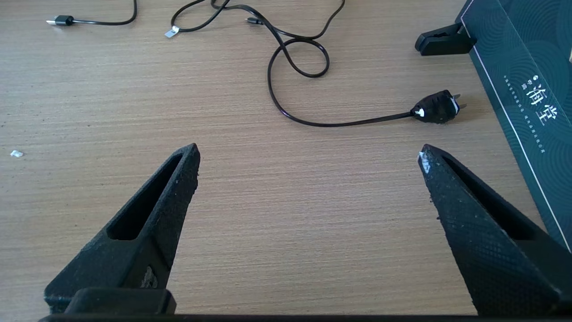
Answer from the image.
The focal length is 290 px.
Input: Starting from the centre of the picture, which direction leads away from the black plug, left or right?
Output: Left
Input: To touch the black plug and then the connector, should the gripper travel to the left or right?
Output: Left
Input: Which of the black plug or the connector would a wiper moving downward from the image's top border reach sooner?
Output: The connector
